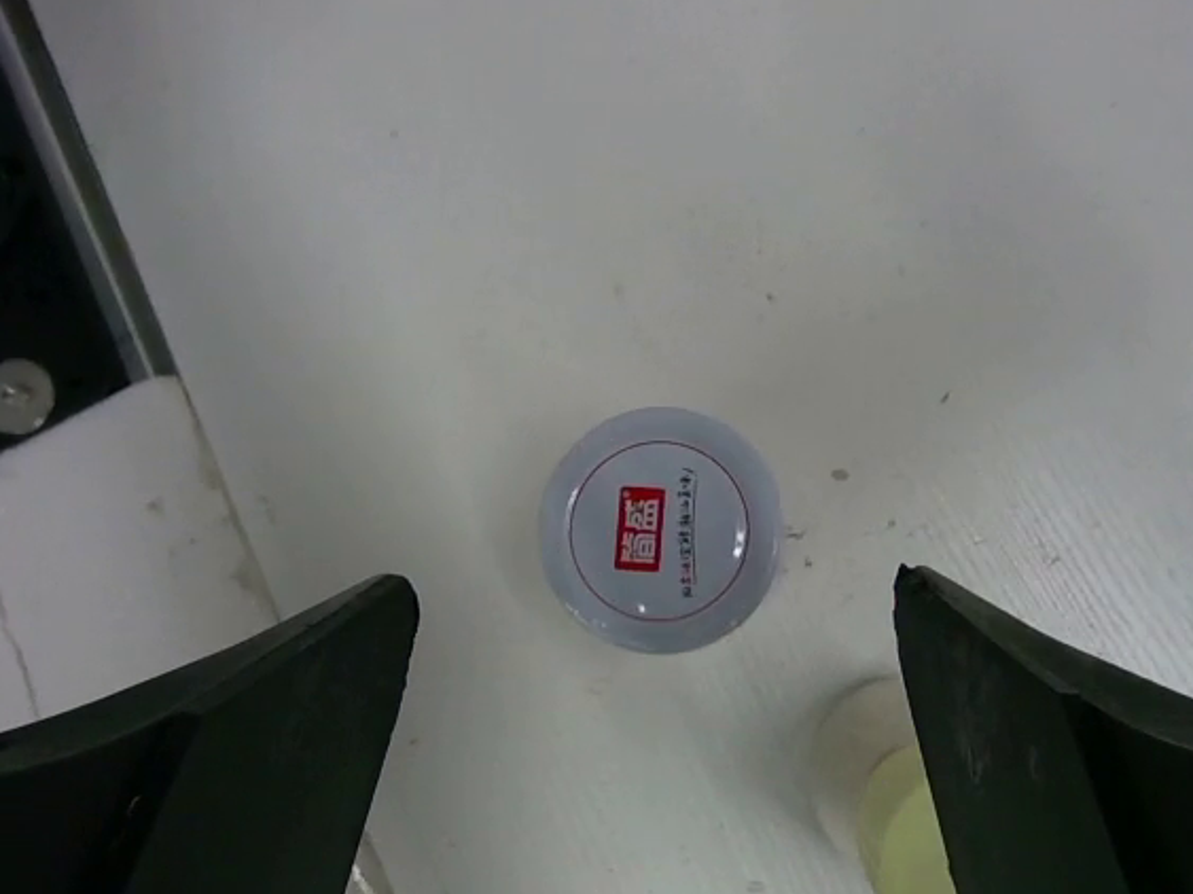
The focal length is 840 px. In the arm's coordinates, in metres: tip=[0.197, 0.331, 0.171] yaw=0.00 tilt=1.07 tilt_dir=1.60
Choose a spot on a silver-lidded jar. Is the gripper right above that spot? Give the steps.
Silver-lidded jar: pixel (660, 532)
Where the gripper would land: (676, 603)
Gap right in the image ≈ -0.004 m
Gap up in the image ≈ 0.017 m
Image right, in the arm's axes = (cos(yaw), sin(yaw)) = (cos(0.00), sin(0.00)) = (1.000, 0.000)
Image up, in the arm's axes = (-sin(yaw), cos(yaw)) = (0.000, 1.000)
Move = gap right × image right + gap up × image up = -0.004 × (1.000, 0.000) + 0.017 × (0.000, 1.000) = (-0.004, 0.017) m
Goal = tip + move = (0.197, 0.331) + (-0.004, 0.017) = (0.193, 0.348) m
Length of the move = √((-0.004)² + 0.017²) = 0.017 m
Lined up (within 0.02 m)? 0.017 < 0.02, so yes
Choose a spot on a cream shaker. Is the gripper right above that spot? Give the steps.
Cream shaker: pixel (901, 825)
Where the gripper would land: (676, 603)
Gap right in the image ≈ 0.049 m
Gap up in the image ≈ -0.049 m
Image right, in the arm's axes = (cos(yaw), sin(yaw)) = (cos(0.00), sin(0.00)) = (1.000, 0.000)
Image up, in the arm's axes = (-sin(yaw), cos(yaw)) = (0.000, 1.000)
Move = gap right × image right + gap up × image up = 0.049 × (1.000, 0.000) + (-0.049) × (0.000, 1.000) = (0.049, -0.049) m
Goal = tip + move = (0.197, 0.331) + (0.049, -0.049) = (0.246, 0.282) m
Length of the move = √(0.049² + (-0.049)²) = 0.069 m
Lined up (within 0.02 m)? 0.069 ≥ 0.02, so no
